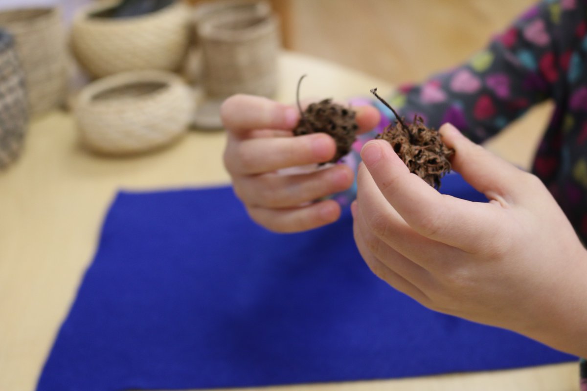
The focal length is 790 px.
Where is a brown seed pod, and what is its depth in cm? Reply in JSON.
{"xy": [417, 147], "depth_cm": 37.2}
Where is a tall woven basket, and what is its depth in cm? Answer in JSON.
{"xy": [239, 53], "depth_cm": 64.9}
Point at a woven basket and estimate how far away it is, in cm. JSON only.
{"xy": [134, 111], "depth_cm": 60.2}
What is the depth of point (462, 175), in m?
0.378
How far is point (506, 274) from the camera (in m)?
0.361
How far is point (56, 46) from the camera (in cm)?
67.1
